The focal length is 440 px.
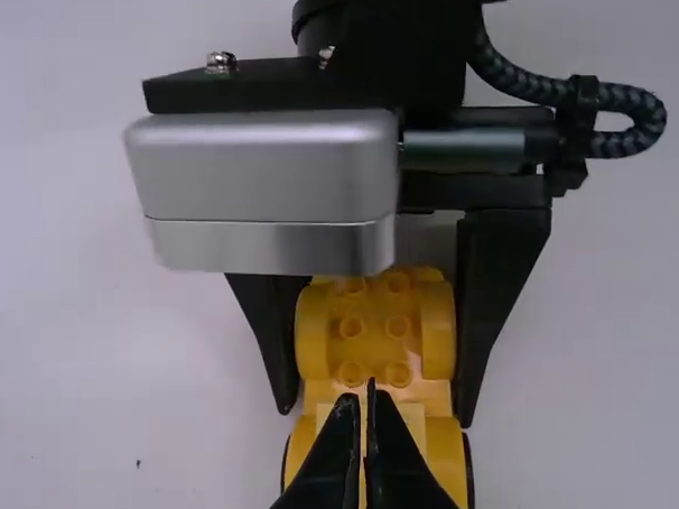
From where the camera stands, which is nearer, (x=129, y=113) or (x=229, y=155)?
(x=229, y=155)

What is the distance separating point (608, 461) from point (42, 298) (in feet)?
0.819

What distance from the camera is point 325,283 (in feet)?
0.551

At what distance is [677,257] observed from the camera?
0.561 ft

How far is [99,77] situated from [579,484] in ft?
1.035

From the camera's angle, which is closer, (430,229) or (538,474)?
(538,474)

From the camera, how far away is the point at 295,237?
0.085 m

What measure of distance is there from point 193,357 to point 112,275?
0.061 meters

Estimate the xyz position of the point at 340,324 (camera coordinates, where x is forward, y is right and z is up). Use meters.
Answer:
(0.158, 0.000, -0.025)

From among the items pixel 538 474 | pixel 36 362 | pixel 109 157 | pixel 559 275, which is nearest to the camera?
pixel 538 474

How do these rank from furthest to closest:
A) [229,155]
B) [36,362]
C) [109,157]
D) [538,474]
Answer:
[109,157]
[36,362]
[538,474]
[229,155]

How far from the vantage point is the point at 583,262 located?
0.578ft

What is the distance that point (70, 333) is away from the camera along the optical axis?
0.202 m

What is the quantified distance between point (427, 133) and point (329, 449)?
0.076 metres

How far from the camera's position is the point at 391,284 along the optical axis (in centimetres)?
16.3

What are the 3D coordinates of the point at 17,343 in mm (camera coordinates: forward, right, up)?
(204, -147, -41)

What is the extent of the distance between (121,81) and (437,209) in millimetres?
229

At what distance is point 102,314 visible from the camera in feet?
0.665

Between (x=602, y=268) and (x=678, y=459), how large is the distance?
0.236 ft

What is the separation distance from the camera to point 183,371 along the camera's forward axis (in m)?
0.186

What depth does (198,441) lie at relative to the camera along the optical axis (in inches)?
6.84

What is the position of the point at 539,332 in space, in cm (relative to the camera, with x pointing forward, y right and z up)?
(16.8, 7.9, -3.1)

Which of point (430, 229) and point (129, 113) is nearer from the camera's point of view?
point (430, 229)
